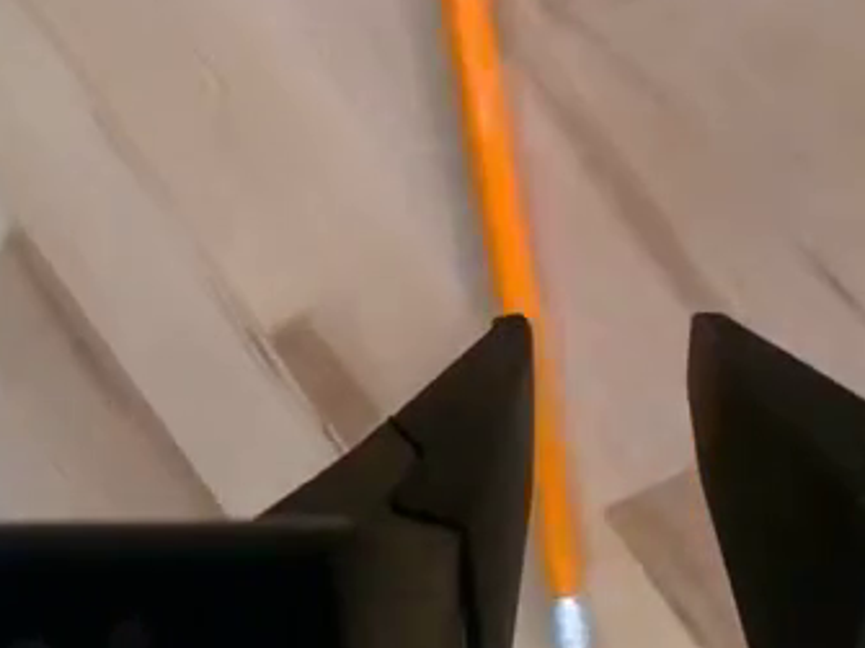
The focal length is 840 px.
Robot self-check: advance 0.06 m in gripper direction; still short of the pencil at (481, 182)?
no
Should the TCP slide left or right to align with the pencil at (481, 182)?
left
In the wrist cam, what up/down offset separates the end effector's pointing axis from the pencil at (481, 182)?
0.009 m up
